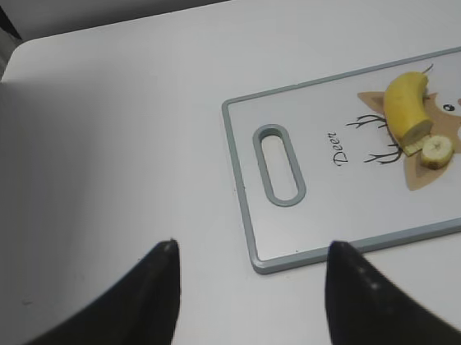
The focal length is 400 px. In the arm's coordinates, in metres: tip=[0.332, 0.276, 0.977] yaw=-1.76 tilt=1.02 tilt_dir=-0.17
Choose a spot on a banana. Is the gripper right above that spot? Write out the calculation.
Banana: pixel (438, 148)
Going straight down, the gripper lands: below the picture
Gap right in the picture ≈ 0.172 m
Gap up in the picture ≈ 0.200 m
Picture right, in the arm's axes = (cos(yaw), sin(yaw)) = (cos(-1.76), sin(-1.76)) = (-0.188, -0.982)
Picture up, in the arm's axes = (-sin(yaw), cos(yaw)) = (0.982, -0.188)
Move = gap right × picture right + gap up × picture up = 0.172 × (-0.188, -0.982) + 0.200 × (0.982, -0.188) = (0.164, -0.207) m
Target = tip + move = (0.332, 0.276) + (0.164, -0.207) = (0.496, 0.069) m
Distance to move = √(0.164² + (-0.207)²) = 0.264 m
Lined up (within 0.02 m)? 0.264 ≥ 0.02, so no
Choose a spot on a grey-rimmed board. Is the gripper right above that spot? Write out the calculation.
Grey-rimmed board: pixel (358, 200)
Going straight down, the gripper lands: below the picture
Gap right in the picture ≈ 0.094 m
Gap up in the picture ≈ 0.153 m
Picture right, in the arm's axes = (cos(yaw), sin(yaw)) = (cos(-1.76), sin(-1.76)) = (-0.188, -0.982)
Picture up, in the arm's axes = (-sin(yaw), cos(yaw)) = (0.982, -0.188)
Move = gap right × picture right + gap up × picture up = 0.094 × (-0.188, -0.982) + 0.153 × (0.982, -0.188) = (0.133, -0.121) m
Target = tip + move = (0.332, 0.276) + (0.133, -0.121) = (0.465, 0.155) m
Distance to move = √(0.133² + (-0.121)²) = 0.180 m
Lined up (within 0.02 m)? 0.180 ≥ 0.02, so no
